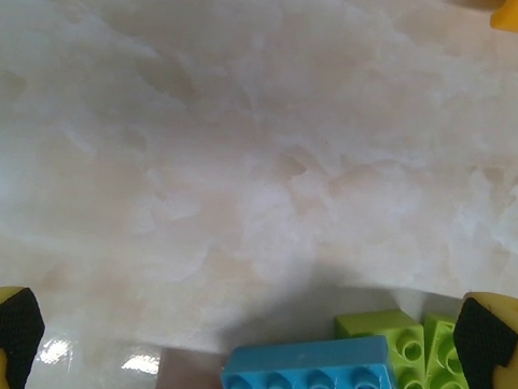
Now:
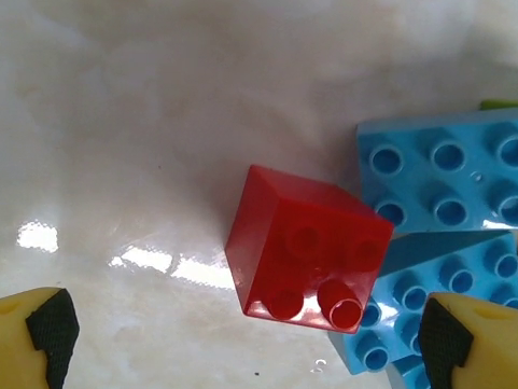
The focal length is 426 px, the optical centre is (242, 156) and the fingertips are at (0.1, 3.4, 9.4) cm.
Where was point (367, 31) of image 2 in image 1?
[231, 281]
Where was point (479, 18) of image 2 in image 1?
[320, 256]
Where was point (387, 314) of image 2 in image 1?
out of view
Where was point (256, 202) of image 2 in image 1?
out of view
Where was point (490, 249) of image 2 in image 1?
out of view
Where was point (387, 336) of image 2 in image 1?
out of view
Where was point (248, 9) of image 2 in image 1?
[138, 280]
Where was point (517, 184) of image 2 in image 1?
out of view
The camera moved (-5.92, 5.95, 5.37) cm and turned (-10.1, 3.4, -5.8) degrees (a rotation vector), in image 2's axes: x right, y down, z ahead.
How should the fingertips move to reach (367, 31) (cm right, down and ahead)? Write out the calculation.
Same point in image 1: (231, 281)
Lens distortion: small
Corrected for the turn = (231, 281) rotated by (10.1, -3.4, 5.8) degrees = (198, 200)
Disparity in x = 198 - 367 = -169 px
Pixels from centre = 198 - 242 = -44 px
Depth = (focal length · move right - pixels from centre · move ahead) / disparity = (426 · (-5.92) - (-44) · 5.37) / (-169) = (-2521.92 - (-236.28)) / (-169) = -2285.64 / (-169) = 13.5 cm
Right of the camera = (x - centre x) · depth / focal length = (367 - 242) · 13.5 / 426 = 4.0 cm
Down from the camera = (y - centre y) · depth / focal length = (31 - 156) · 13.5 / 426 = -4.0 cm
From the fingertips = (right, down, depth) - fingertips = (4.0, -4.0, 13.5) - (0.1, 3.4, 9.4) = (3.9, -7.4, 4.1) cm
If I closed now, would that point be between the fingertips? no
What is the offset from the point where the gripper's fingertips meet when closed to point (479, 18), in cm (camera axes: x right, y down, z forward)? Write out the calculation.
Same point in image 1: (320, 256)
Lens distortion: small
Corrected for the turn = (320, 256) rotated by (10.1, -3.4, 5.8) degrees = (286, 185)
Disparity in x = 286 - 479 = -193 px
Pixels from centre = 286 - 242 = 44 px
Depth = (focal length · move right - pixels from centre · move ahead) / disparity = (426 · (-5.92) - 44 · 5.37) / (-193) = (-2521.92 - 236.28) / (-193) = -2758.2 / (-193) = 14.3 cm
Right of the camera ≈ 8.1 cm
Down from the camera ≈ -4.7 cm
From the fingertips = (right, down, depth) - fingertips = (8.1, -4.7, 14.3) - (0.1, 3.4, 9.4) = (8.0, -8.1, 4.9) cm
If I closed now, would that point be between the fingertips? no
